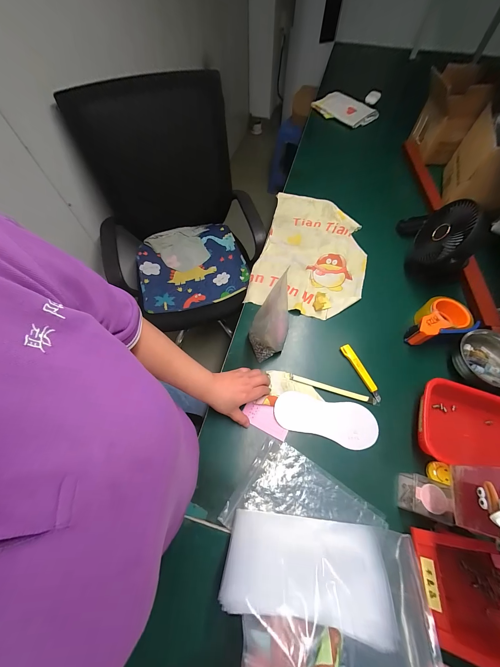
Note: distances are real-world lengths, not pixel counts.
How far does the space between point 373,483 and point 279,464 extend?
17.3 centimetres

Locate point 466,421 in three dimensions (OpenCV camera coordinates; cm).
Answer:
(44.0, 17.9, 49.5)

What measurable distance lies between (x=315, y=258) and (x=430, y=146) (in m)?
0.680

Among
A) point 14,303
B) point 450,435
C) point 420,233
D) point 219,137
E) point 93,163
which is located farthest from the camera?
point 219,137

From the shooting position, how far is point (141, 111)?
894 mm

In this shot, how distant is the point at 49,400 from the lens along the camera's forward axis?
162mm

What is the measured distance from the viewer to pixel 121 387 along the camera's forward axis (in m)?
0.205

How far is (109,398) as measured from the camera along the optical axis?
7.58 inches

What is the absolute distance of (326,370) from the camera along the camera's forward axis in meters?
0.544

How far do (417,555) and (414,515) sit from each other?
0.060m

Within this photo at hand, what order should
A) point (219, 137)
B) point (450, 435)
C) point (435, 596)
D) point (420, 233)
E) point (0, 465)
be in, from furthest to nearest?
point (219, 137) > point (420, 233) > point (450, 435) > point (435, 596) > point (0, 465)

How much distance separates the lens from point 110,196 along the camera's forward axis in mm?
995

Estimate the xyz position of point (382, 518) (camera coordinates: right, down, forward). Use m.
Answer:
(0.228, 0.320, 0.420)

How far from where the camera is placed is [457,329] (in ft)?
1.738

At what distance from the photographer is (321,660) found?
0.811 ft

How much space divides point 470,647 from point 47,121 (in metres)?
1.567

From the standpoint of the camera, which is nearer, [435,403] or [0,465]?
[0,465]

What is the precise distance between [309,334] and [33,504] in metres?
0.531

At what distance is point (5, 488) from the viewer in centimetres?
13.3

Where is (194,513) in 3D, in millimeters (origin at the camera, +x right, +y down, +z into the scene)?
(-96, 310, 420)

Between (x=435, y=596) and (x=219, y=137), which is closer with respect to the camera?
(x=435, y=596)

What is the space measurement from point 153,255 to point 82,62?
2.108ft
